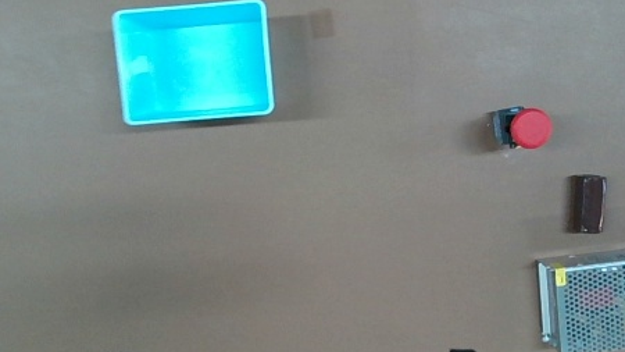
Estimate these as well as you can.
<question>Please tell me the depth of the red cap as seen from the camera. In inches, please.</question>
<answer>about 20.0 inches</answer>
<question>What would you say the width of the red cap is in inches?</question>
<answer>about 1.6 inches</answer>
